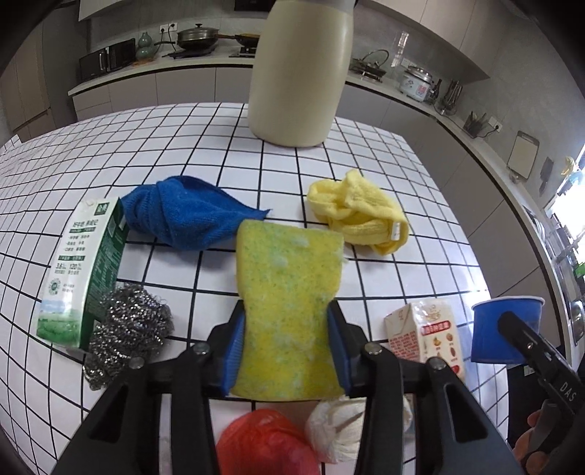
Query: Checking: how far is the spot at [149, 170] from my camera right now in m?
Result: 0.220 meters.
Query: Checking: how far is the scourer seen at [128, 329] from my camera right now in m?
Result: 0.094 meters.
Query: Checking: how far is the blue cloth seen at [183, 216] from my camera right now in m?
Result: 0.144 meters.
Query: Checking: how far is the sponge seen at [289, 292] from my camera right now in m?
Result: 0.114 meters.
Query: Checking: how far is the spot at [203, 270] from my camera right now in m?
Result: 0.166 meters.
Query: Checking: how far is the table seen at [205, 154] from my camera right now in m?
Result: 0.250 meters.
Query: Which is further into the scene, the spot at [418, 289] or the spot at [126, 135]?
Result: The spot at [126, 135].
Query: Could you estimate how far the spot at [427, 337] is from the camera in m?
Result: 0.131 meters.
